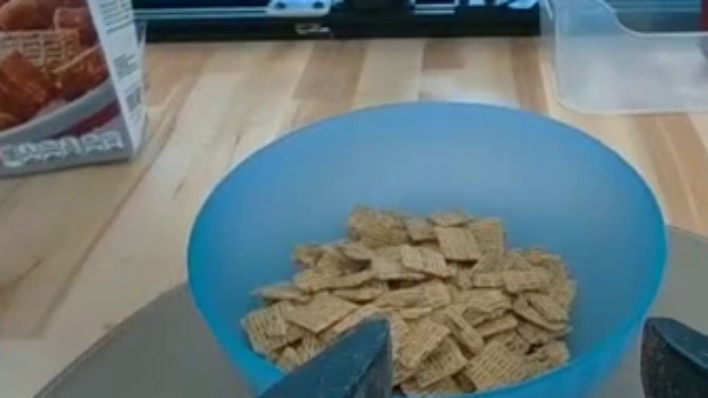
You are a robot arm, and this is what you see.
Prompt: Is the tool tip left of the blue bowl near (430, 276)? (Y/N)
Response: N

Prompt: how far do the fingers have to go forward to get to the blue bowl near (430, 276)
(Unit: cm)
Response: Something like 16.2cm.

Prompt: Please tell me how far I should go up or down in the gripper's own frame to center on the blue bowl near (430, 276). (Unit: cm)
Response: Move 5.8cm down.

